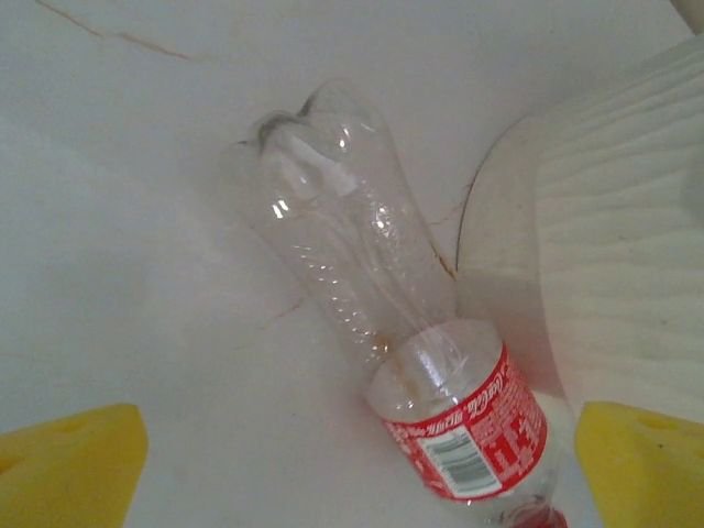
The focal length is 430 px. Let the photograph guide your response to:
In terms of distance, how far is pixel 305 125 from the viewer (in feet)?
0.462

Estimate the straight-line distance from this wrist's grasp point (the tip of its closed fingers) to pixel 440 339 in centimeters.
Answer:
7.1

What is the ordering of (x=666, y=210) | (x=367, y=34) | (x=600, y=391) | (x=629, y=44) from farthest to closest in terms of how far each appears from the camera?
(x=629, y=44) > (x=367, y=34) > (x=600, y=391) > (x=666, y=210)

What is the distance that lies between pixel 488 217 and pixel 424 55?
0.302 feet

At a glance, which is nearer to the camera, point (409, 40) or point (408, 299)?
point (408, 299)

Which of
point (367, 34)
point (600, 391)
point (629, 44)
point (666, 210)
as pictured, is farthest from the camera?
point (629, 44)

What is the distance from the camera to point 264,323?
18.0 cm

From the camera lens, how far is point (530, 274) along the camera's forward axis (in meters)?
0.194

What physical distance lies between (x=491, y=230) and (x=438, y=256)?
0.030 meters

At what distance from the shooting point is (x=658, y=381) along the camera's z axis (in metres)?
0.150

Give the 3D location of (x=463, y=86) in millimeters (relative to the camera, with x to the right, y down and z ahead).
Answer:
(62, -99, 241)

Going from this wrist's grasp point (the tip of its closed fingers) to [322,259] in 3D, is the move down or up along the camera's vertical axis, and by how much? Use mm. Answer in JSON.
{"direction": "up", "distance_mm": 36}

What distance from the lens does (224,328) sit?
0.172 meters

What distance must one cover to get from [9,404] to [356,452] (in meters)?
0.135

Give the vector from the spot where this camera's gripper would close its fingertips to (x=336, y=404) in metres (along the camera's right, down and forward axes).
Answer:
(-0.009, 0.028, 0.101)

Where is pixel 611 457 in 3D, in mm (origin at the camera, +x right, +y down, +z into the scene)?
(50, 37, 83)

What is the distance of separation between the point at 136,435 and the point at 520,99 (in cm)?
26.6

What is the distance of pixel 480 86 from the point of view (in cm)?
24.7

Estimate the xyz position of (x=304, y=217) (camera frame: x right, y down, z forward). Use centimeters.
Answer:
(-1.5, -1.5, 13.8)

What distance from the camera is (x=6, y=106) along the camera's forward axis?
0.140m

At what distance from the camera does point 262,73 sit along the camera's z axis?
18.3 cm

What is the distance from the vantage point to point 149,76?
161 millimetres

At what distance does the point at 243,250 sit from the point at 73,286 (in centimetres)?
6.1

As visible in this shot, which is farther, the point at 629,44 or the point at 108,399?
the point at 629,44

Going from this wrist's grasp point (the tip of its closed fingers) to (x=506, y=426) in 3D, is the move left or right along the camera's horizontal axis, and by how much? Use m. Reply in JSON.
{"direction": "right", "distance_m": 0.056}

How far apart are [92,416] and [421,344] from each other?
10.4cm

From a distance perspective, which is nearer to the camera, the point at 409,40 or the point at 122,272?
the point at 122,272
